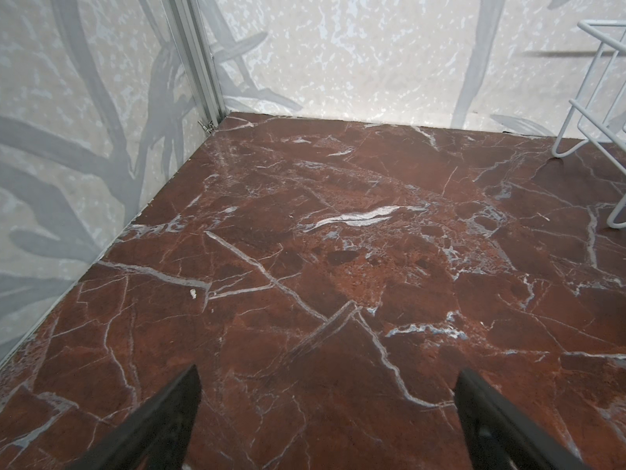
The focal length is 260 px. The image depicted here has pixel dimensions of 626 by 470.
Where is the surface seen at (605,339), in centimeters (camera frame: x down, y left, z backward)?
(6.7, -20.1, -17.0)

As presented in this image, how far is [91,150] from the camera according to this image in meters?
0.288

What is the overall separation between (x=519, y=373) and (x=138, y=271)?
0.290 m

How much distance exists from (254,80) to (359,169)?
0.240 metres

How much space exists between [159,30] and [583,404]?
52.9 centimetres

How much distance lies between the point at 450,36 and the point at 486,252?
27.4 centimetres

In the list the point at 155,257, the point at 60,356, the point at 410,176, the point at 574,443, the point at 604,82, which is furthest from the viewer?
the point at 604,82

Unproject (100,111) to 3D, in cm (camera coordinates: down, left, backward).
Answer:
(-12.2, 22.5, -29.2)

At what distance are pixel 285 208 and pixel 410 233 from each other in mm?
124

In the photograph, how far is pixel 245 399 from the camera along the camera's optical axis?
0.162m

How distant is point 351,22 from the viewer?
0.341 m

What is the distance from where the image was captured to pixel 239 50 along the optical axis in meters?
0.394

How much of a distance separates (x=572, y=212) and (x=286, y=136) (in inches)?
13.08

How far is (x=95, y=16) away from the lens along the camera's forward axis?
0.275m

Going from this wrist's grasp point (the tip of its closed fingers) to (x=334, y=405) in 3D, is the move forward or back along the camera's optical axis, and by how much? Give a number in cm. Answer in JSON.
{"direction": "forward", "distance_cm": 6.2}

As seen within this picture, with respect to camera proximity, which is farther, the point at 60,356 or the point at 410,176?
the point at 410,176

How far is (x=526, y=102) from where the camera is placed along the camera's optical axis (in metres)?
0.354

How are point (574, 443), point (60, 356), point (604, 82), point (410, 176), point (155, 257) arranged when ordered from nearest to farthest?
point (574, 443) → point (60, 356) → point (155, 257) → point (410, 176) → point (604, 82)

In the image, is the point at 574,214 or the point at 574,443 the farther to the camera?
the point at 574,214

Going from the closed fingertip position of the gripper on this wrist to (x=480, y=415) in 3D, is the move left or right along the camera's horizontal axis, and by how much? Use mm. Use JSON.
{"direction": "right", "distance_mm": 46}

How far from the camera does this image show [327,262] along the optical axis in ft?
0.734

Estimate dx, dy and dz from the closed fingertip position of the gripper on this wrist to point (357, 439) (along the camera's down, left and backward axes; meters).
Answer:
(0.055, -0.021, -0.051)

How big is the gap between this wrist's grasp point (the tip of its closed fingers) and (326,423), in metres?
0.076

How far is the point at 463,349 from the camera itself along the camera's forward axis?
6.76 inches

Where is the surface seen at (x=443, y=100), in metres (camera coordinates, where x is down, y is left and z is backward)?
(-0.185, -0.193, -0.377)

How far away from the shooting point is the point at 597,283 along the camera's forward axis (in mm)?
197

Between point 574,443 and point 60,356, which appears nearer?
point 574,443
